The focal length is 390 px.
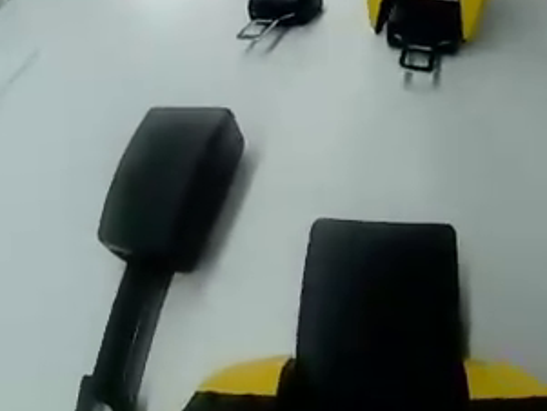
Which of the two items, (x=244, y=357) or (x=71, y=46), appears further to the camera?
(x=71, y=46)

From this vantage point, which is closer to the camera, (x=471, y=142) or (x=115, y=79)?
(x=471, y=142)

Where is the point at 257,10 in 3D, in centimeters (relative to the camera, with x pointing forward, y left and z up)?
(28.4, 2.0, 15.5)

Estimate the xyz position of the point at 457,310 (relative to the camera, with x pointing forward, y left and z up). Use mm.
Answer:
(101, -52, -32)

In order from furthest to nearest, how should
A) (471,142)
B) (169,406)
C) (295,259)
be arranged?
1. (471,142)
2. (295,259)
3. (169,406)

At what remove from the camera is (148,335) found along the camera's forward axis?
0.15 metres

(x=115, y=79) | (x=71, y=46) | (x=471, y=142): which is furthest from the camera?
(x=71, y=46)

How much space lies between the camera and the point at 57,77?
304 mm

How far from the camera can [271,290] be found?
0.492 ft

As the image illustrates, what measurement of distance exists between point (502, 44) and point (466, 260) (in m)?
0.19

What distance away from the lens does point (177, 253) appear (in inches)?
6.00

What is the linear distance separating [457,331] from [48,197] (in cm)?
22.3

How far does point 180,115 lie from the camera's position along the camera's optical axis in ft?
0.59

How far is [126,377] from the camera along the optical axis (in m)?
0.13

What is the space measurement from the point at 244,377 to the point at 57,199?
0.17 metres

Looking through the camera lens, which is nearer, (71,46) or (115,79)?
(115,79)

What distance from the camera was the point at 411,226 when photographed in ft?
0.39

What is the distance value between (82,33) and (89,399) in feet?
1.22

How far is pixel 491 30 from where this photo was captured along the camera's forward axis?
246 mm

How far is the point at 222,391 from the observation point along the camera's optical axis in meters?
0.09

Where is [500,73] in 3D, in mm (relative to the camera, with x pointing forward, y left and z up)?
(210, -145, 87)

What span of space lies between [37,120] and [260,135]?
19.7 centimetres

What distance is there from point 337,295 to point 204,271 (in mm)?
69
